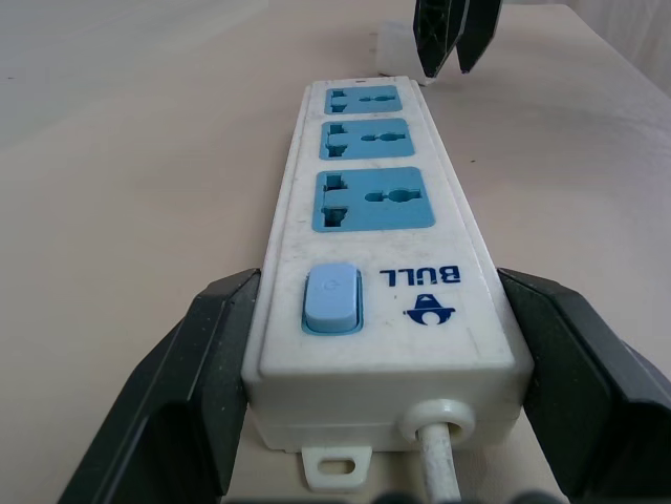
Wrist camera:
Q: Which sits closer to the camera, the spot at (x=670, y=149) or the spot at (x=311, y=414), in this frame?
A: The spot at (x=311, y=414).
Q: dist the spot at (x=311, y=414) to the spot at (x=276, y=402)? Answer in inches.
A: 0.3 inches.
Q: Is the spot at (x=347, y=232) nearer than 2 inches to the camera or not?
A: No.
Q: What's the camera depth reading for the spot at (x=276, y=402)? Answer in inches.
A: 3.2 inches.
Q: So how far away from us is the spot at (x=358, y=425) in this picture? Answer in inches.
A: 3.4 inches.
Q: I wonder if the spot at (x=381, y=366) is further away from the camera than the spot at (x=358, y=168).
A: No.
